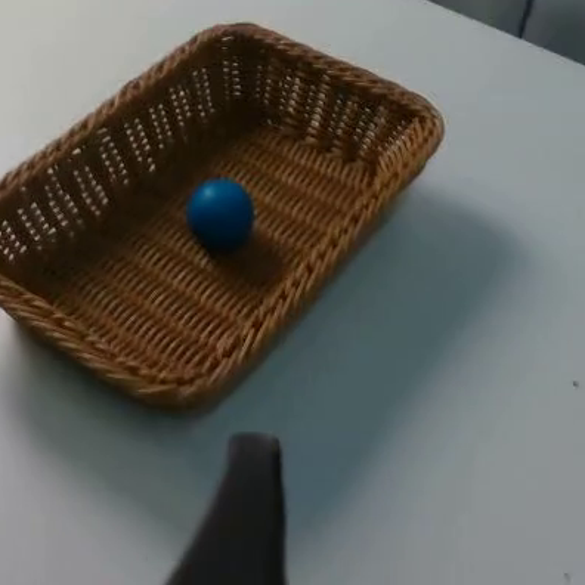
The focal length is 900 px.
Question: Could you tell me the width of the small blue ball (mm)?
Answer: 42 mm

